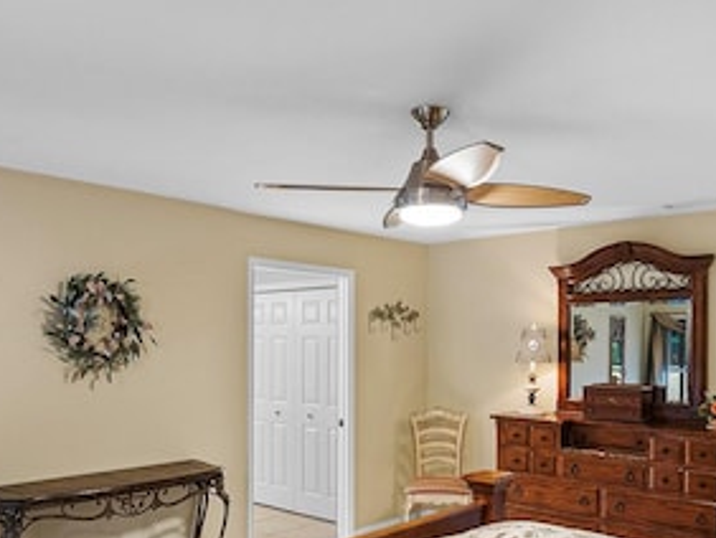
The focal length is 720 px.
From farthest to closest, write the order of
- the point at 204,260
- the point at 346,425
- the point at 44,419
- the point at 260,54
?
the point at 346,425, the point at 204,260, the point at 44,419, the point at 260,54

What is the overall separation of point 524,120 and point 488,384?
126 inches

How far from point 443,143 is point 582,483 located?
2.68 metres

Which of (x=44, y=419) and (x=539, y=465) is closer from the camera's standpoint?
(x=44, y=419)

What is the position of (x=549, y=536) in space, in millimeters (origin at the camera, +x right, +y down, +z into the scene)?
(699, 979, 2486)

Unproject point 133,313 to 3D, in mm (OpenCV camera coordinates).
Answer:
(-1288, 285, 4182)

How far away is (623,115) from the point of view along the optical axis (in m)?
2.97

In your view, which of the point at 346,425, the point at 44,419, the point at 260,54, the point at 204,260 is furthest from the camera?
the point at 346,425

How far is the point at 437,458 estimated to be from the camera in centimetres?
574

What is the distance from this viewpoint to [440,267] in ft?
20.4

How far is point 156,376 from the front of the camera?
428 centimetres

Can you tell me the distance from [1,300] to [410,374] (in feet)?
11.0

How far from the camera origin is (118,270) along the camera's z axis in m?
4.16

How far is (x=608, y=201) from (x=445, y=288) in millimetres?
1905

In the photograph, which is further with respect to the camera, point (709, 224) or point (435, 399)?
point (435, 399)

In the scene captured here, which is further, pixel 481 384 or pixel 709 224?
pixel 481 384

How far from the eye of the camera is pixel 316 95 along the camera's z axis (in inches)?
108

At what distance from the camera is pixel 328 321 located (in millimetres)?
5953

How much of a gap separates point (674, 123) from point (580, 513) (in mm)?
2738

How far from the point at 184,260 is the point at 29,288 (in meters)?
0.97

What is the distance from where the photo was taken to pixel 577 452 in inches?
185

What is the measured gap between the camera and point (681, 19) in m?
2.17

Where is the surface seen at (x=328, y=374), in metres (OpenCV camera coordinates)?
(-0.24, 0.92, 5.98)
